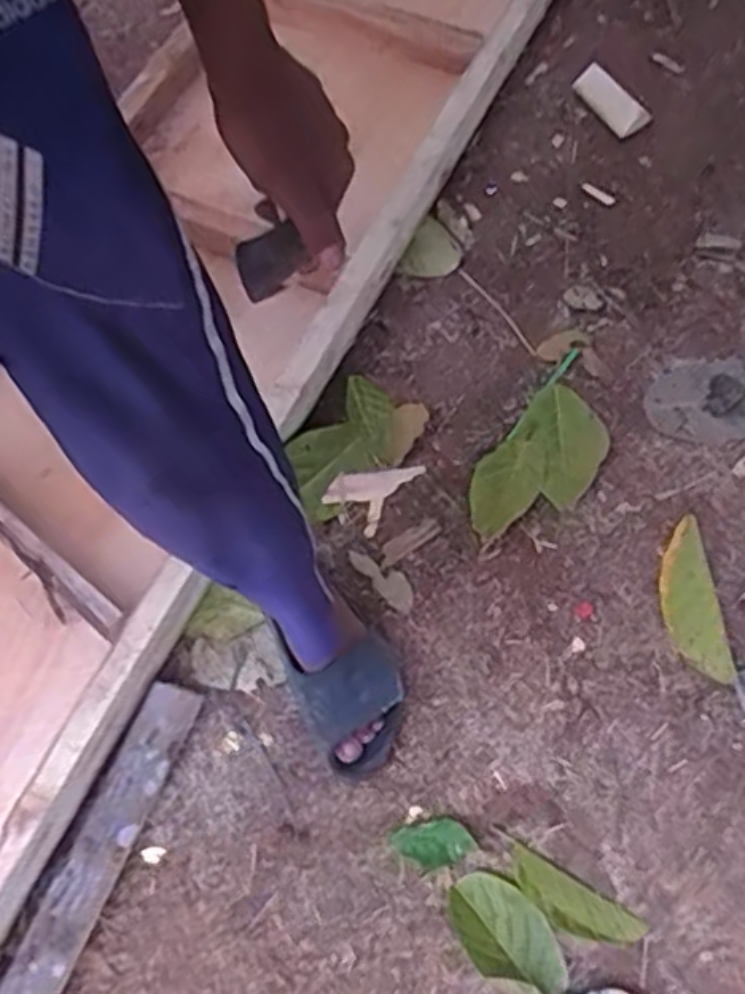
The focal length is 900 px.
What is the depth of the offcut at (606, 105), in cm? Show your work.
Opposite edges: (581, 73), (639, 131)
True span ≈ 12.9 cm
Span in the image = √((639 − 581)² + (131 − 73)²) = 82 px
Distance from the camera = focal length × true span ÷ span in the image = 900 × 12.9 ÷ 82 = 141.6 cm
